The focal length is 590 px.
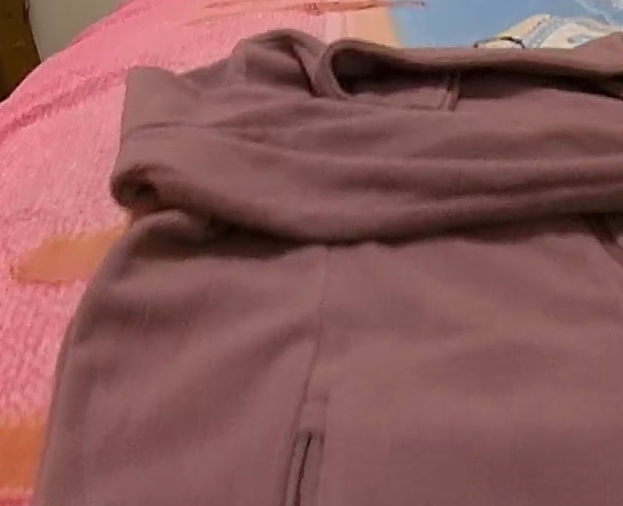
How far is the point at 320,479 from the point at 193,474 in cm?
3.9

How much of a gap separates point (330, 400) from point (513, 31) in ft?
1.581

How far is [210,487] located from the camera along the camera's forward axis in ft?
0.525

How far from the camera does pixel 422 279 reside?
0.726ft

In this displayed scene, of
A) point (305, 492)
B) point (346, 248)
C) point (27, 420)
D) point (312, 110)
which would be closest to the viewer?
point (305, 492)

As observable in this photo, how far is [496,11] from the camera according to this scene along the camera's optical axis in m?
0.598

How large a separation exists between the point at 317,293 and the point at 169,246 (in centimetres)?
6.7

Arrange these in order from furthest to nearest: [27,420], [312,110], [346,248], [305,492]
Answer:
[312,110] > [346,248] > [27,420] > [305,492]

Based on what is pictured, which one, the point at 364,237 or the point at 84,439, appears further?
the point at 364,237

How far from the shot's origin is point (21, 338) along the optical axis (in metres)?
0.225

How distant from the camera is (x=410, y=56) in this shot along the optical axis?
0.315m

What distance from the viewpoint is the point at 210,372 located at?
0.190m

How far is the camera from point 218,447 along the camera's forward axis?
17.0 centimetres

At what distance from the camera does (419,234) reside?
0.801 ft

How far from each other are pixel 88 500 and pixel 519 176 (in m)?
0.211

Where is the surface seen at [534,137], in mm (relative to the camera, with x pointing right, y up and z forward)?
(104, 58, 262)

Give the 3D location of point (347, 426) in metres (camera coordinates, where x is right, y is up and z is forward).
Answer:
(0.010, -0.052, 0.168)

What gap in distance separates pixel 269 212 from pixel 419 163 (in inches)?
2.73

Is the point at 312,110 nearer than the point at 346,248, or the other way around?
the point at 346,248

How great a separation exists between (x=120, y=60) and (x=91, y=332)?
0.404 meters

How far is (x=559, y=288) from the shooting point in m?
0.213

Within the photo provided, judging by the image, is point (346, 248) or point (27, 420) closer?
point (27, 420)

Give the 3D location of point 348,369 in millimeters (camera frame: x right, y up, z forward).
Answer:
(12, -38, 187)
